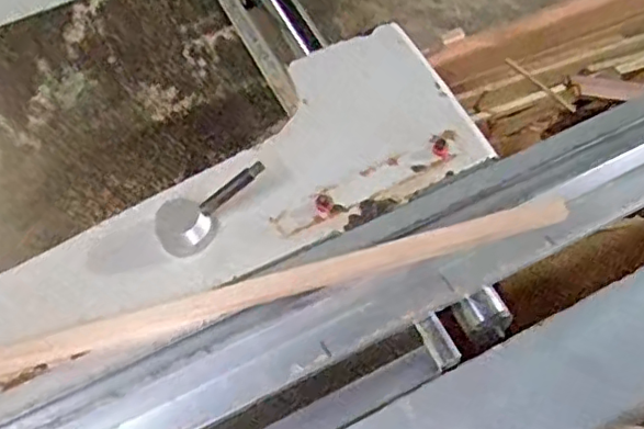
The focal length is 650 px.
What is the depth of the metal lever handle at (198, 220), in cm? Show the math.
Edge pixels: (154, 220), (263, 171)
True size ~ 10.4 cm
Apparent size = sqrt((263 - 154)**2 + (220 - 171)**2) = 120 px
Distance = focal length * true size / apparent size = 650 * 10.4 / 120 = 56.3 cm
